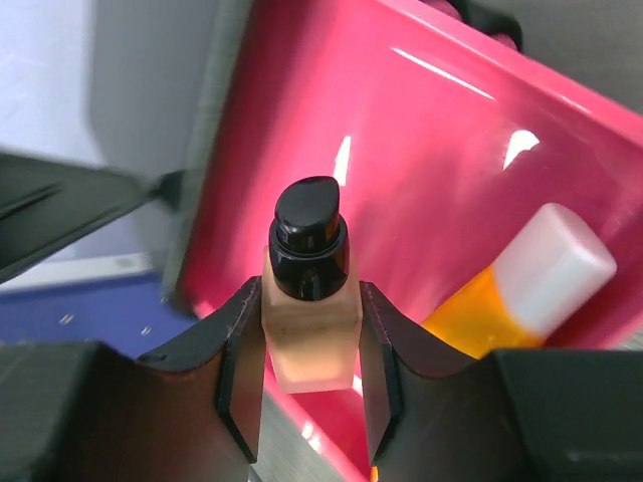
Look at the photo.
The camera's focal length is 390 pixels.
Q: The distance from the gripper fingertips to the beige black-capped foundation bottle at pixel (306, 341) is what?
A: 2.5 centimeters
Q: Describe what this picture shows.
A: A dark two-fingered gripper holds a small beige bottle with a black cap over a pinkish-red tray that has an orange and white tube-like item in it.
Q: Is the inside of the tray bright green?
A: No, the inside of the tray is pinkish red.
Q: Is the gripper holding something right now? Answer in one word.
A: Yes
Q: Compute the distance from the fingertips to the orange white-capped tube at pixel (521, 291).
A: 7.0 centimeters
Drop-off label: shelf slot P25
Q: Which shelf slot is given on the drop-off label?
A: The drop-off label gives shelf slot P25.
